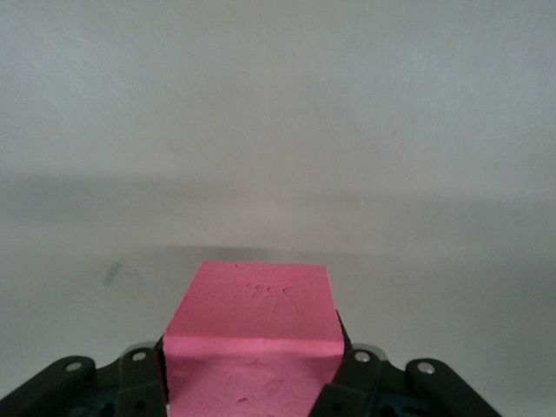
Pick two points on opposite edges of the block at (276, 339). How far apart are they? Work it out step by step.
Real span ≈ 6.2 cm
Edges: (163, 339), (342, 339)
Span in the image = 342 − 163 = 179 px
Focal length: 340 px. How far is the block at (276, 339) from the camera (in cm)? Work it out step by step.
Depth = focal length × real span / span in the image = 340 × 6.2 / 179 = 11.8 cm
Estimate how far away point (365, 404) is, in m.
0.08
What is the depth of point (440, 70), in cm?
20.9
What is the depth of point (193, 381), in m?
0.12
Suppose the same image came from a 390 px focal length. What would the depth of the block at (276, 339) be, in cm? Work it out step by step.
Depth = focal length × real span / span in the image = 390 × 6.2 / 179 = 13.5 cm
